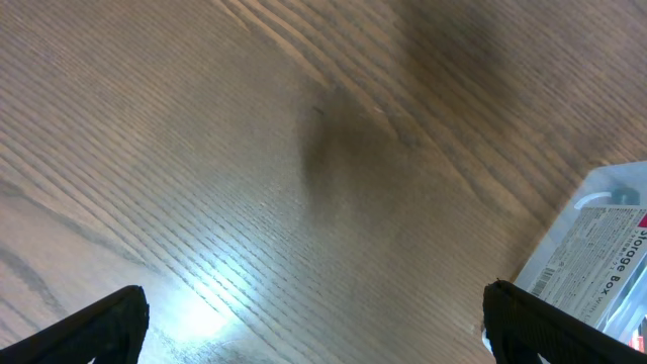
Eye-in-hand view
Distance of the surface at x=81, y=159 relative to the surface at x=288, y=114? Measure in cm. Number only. 15.4
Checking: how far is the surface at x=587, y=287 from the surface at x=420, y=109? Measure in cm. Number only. 15.2
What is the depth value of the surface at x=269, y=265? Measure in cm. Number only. 24.1
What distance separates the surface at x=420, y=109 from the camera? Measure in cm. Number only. 24.8
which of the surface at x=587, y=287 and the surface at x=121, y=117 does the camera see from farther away surface at x=121, y=117
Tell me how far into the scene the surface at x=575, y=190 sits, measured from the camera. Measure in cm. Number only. 25.2
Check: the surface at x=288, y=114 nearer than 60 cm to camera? Yes.
